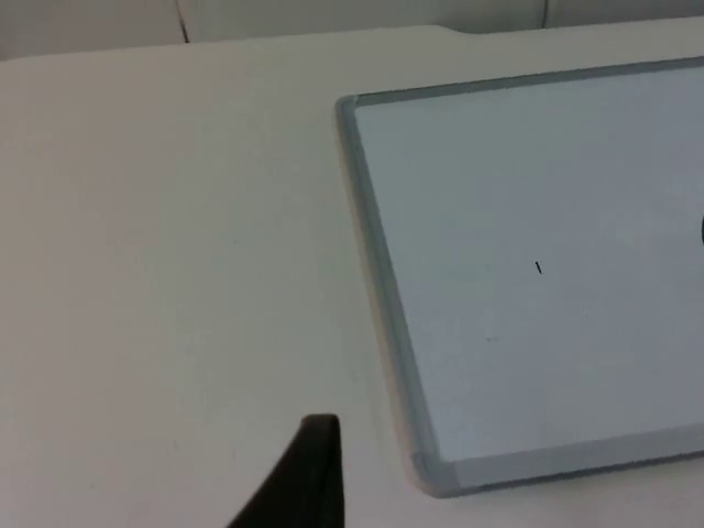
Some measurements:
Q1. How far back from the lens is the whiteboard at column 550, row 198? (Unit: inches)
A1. 21.6 in

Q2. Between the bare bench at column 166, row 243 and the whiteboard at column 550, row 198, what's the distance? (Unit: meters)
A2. 0.307 m

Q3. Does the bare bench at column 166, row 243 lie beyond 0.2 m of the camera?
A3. yes

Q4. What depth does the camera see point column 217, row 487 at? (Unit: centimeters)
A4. 39.5 cm

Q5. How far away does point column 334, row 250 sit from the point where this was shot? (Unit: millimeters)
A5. 518 mm

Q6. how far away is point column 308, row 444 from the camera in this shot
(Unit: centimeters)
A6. 10.7 cm

